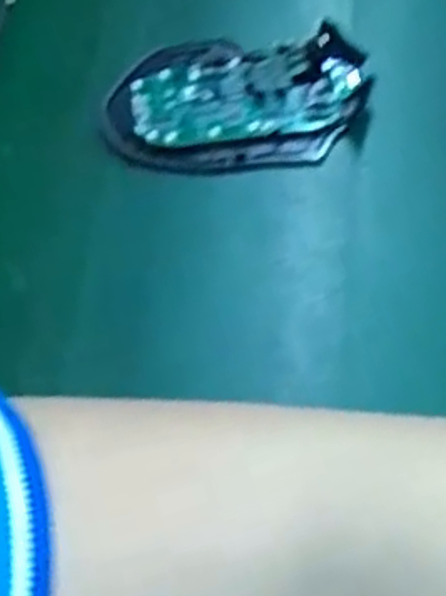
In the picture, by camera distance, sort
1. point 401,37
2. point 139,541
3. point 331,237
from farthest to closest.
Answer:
point 401,37 > point 331,237 > point 139,541

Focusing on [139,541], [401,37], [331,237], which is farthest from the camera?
[401,37]

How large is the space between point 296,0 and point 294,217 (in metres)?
0.113

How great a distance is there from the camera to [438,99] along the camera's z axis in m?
0.414

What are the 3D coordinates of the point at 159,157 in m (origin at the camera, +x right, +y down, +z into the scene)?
(-0.028, -0.061, 0.405)

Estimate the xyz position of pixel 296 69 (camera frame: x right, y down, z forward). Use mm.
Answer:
(33, -103, 412)

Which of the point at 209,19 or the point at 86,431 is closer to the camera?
the point at 86,431

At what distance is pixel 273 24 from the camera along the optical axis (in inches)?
16.46

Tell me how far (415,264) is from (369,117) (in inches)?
2.80

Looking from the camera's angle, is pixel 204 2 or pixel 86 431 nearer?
pixel 86 431

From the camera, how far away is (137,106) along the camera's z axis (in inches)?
16.19

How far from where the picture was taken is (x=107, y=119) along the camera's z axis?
0.419 metres

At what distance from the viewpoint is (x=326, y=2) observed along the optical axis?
1.412 ft

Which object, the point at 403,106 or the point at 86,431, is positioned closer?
the point at 86,431

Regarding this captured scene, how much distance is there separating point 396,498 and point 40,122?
1.023 feet

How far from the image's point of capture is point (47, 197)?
1.364 feet

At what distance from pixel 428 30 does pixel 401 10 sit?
0.018 m

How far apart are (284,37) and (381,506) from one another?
293 millimetres

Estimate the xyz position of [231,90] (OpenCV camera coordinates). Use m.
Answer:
(0.004, -0.093, 0.413)

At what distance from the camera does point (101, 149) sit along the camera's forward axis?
16.47 inches

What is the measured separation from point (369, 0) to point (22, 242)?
201 mm

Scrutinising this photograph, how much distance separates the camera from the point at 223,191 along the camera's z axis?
0.400m

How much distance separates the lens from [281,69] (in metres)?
0.412
